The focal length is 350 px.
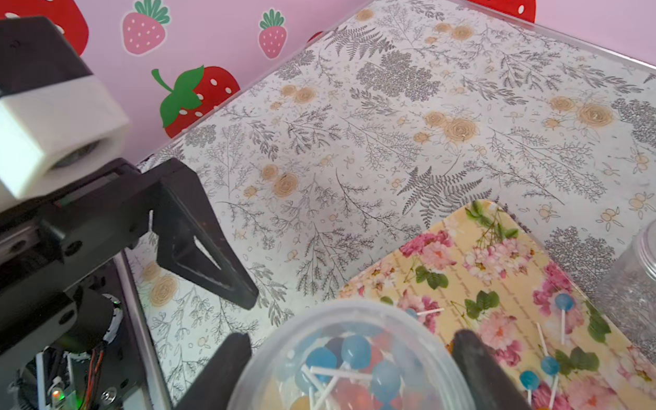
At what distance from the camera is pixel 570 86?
47.3 cm

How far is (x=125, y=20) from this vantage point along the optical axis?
559 mm

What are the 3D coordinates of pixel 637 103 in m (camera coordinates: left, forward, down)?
(-0.413, 0.430, -0.125)

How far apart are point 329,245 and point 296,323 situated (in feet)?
1.196

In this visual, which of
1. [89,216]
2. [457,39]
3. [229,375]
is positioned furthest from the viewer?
[457,39]

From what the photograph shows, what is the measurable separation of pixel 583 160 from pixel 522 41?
0.243m

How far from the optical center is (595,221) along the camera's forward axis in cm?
37.6

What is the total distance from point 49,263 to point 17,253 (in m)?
0.012

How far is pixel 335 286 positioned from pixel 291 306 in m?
0.055

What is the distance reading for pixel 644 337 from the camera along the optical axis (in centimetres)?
31.8

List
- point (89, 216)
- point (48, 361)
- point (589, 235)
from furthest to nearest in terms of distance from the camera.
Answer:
point (48, 361) → point (589, 235) → point (89, 216)

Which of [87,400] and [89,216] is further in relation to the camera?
[87,400]

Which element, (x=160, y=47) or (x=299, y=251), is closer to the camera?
(x=299, y=251)

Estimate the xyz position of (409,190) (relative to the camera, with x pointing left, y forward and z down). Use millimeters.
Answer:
(-109, 463, -20)

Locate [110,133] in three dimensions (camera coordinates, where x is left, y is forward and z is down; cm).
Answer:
(6.6, 11.0, -2.1)

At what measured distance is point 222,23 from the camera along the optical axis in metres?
0.644

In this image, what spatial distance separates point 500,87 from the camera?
1.665 ft

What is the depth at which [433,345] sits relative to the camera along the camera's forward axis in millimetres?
86

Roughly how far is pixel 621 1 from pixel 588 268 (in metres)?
0.377

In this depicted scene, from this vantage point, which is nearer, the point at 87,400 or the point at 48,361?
the point at 87,400

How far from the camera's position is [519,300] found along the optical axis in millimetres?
358

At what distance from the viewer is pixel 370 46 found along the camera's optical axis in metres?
0.648

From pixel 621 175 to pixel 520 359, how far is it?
0.789ft
